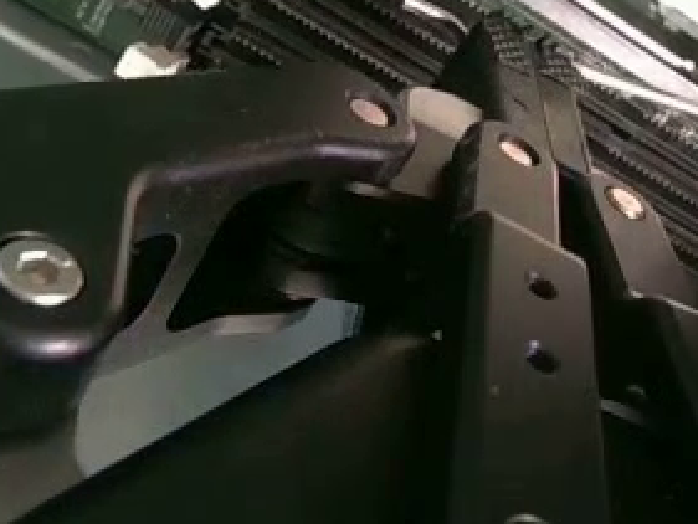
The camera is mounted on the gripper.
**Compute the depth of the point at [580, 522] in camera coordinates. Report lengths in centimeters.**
6.9 centimeters

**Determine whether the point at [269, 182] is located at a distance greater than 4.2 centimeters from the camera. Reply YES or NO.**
YES

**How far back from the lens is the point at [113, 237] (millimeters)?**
78 millimeters

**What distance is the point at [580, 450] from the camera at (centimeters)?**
7.5 centimeters

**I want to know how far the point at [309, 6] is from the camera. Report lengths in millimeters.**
165 millimeters

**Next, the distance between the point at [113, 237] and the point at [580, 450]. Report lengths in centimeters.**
3.9 centimeters

